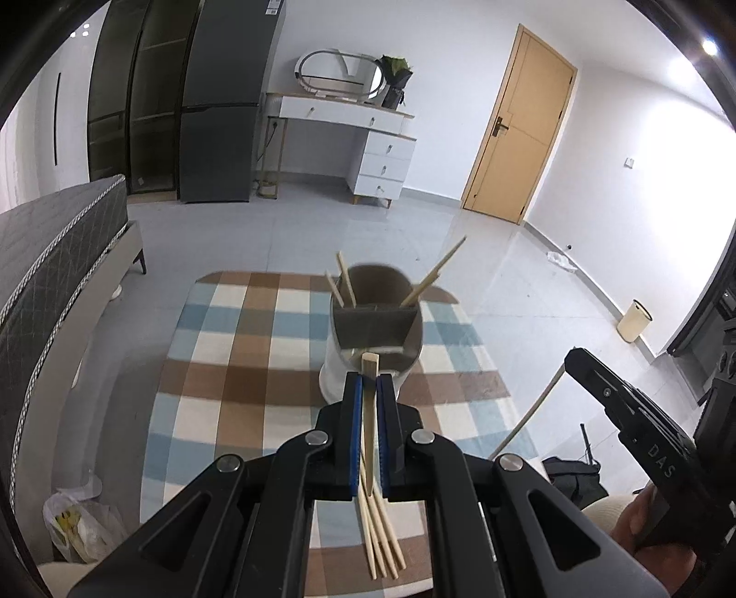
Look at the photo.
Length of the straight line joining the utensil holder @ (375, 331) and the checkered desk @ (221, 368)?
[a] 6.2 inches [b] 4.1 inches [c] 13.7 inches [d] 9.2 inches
d
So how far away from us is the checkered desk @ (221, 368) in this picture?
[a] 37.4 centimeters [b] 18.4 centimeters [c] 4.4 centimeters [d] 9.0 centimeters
a
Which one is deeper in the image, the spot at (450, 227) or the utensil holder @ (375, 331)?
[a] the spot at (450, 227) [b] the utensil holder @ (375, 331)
a
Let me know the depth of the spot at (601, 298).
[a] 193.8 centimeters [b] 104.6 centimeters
a
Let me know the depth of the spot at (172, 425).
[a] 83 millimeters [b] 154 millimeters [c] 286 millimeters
c
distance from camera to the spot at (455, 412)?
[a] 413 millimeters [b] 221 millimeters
a
